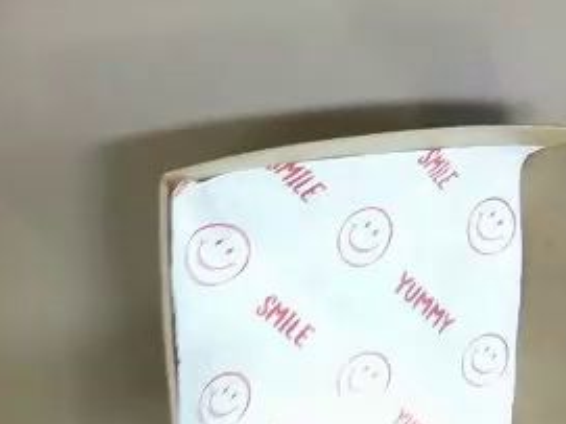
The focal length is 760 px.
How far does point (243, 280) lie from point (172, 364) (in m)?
0.037

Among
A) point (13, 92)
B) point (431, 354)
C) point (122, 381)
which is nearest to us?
point (13, 92)

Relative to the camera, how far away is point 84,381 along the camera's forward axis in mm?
200

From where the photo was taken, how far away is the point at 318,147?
194mm

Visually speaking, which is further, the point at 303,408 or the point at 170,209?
the point at 303,408

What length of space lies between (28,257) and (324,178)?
8.2cm

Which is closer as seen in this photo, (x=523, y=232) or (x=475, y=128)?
(x=475, y=128)

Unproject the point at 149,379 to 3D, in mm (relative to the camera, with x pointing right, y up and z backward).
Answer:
(-37, -47, -207)

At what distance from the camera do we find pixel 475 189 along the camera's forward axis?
231mm

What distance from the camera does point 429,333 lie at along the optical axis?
9.24 inches

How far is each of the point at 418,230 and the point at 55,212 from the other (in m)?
0.106

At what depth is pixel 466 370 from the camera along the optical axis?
242mm

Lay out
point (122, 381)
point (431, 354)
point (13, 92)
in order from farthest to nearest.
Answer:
point (431, 354), point (122, 381), point (13, 92)

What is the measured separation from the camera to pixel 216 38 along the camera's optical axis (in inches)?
7.81

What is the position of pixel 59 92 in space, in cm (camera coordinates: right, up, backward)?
(-5.6, 3.1, -18.6)

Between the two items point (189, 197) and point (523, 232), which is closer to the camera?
point (189, 197)

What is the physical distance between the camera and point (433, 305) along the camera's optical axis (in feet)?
0.767

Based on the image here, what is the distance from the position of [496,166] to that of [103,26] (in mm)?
124

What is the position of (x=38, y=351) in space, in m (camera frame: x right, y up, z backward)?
(-0.065, -0.038, -0.194)

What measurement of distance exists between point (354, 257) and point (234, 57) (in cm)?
6.6

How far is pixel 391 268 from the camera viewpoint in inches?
8.87

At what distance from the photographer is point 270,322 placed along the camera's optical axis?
0.213 metres

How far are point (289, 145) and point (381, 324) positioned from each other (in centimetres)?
6.2
